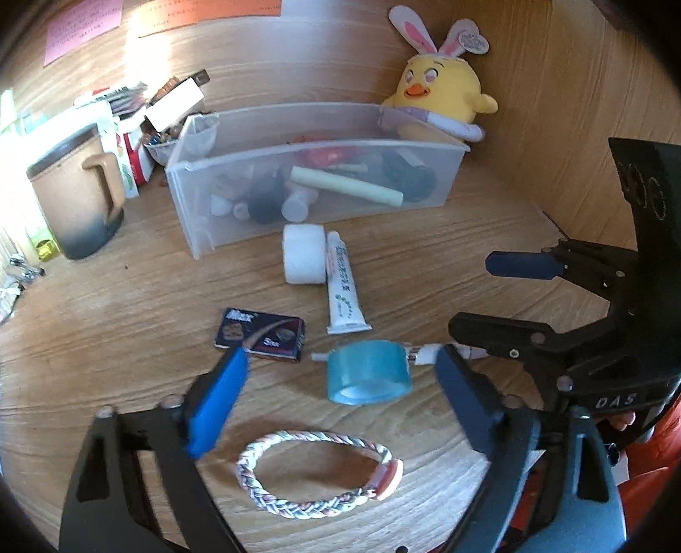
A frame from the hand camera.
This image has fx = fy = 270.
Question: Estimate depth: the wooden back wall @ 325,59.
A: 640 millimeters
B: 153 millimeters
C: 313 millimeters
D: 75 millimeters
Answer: C: 313 millimeters

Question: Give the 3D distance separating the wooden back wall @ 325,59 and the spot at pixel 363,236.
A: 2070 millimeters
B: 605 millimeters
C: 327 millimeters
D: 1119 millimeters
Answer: C: 327 millimeters

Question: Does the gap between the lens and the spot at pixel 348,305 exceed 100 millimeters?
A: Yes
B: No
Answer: A: Yes

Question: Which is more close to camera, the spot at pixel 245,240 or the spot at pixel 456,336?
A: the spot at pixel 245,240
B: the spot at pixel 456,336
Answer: B: the spot at pixel 456,336

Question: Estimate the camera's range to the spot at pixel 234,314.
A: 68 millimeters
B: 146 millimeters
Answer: B: 146 millimeters

